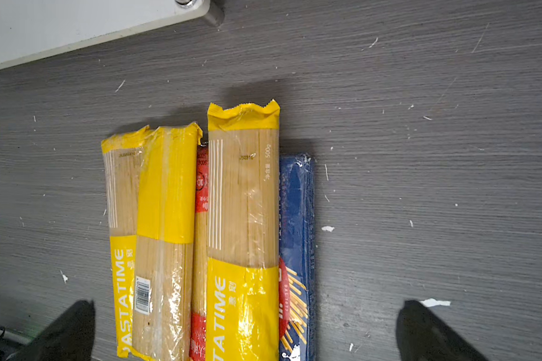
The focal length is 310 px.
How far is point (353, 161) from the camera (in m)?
0.34
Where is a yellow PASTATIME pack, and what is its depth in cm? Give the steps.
Location: (242, 290)
Edges: (205, 335), (278, 338)
Size in pixels = √((278 − 205)² + (338 − 335)²) = 73 px
Physical size ≈ 7.7 cm
Depth = focal length × physical size ÷ size in pixels = 310 × 7.7 ÷ 73 = 32.7 cm
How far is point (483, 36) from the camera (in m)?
0.29
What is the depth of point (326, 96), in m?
0.35
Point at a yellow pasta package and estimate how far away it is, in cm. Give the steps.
Location: (242, 224)
Edges: (207, 255), (278, 257)
Size in pixels = √((278 − 207)² + (257 − 255)²) = 71 px
Physical size ≈ 7.8 cm
Depth = focal length × physical size ÷ size in pixels = 310 × 7.8 ÷ 71 = 34.1 cm
